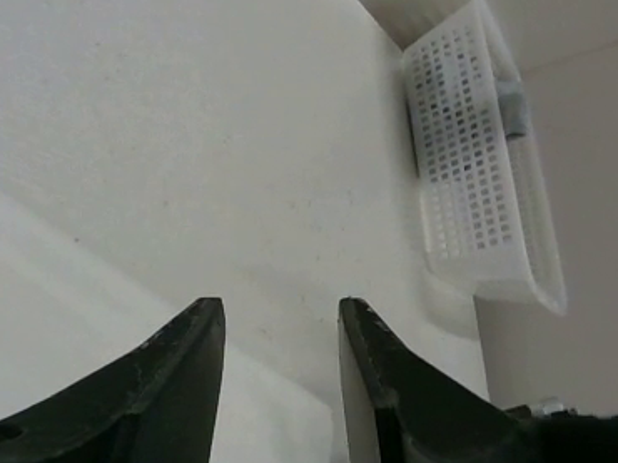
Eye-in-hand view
closer to camera: the point at (593, 203) or the point at (368, 395)? Answer in a sentence.
=> Depth-wise, of the point at (593, 203) and the point at (368, 395), the nearer is the point at (368, 395).
Please compare the point at (201, 432) and the point at (538, 350) and say which is nearer to the camera. Answer in a sentence.
=> Of the point at (201, 432) and the point at (538, 350), the lower depth value goes to the point at (201, 432).
is the camera less than 240 mm away from the point at (194, 420)
True or false?
=> true
Does the point at (440, 47) lie beyond 560 mm of the camera? True or false?
=> true
From this vantage point, how far off is the point at (152, 350)? In millimeters, please. Answer in a sentence.
=> The point at (152, 350) lies at roughly 108 mm from the camera.
